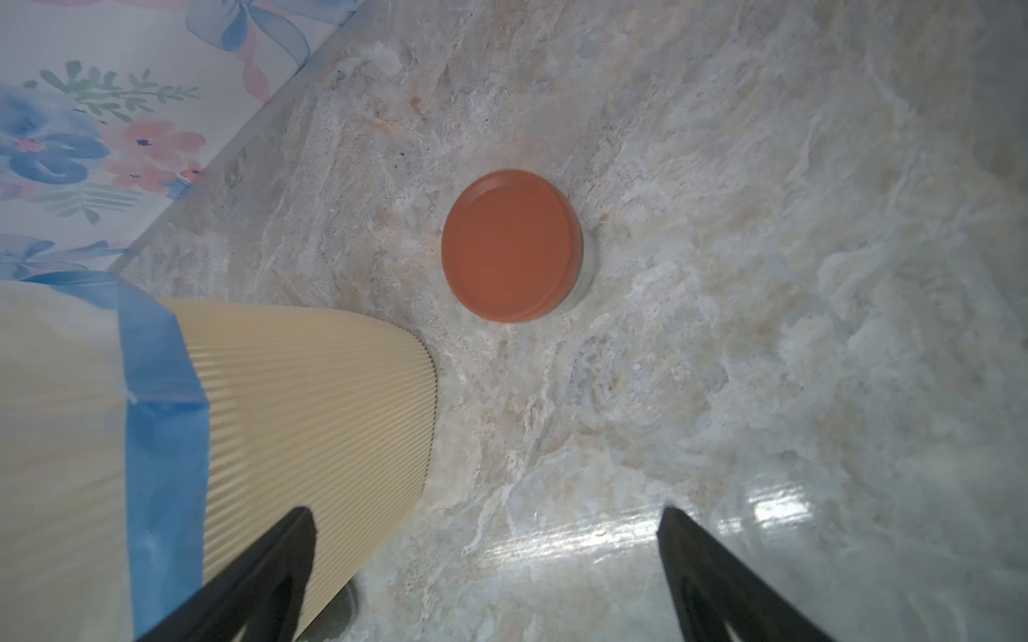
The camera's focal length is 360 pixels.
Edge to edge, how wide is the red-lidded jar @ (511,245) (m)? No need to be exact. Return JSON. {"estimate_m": 0.08}
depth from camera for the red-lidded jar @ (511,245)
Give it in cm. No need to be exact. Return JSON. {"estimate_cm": 21}
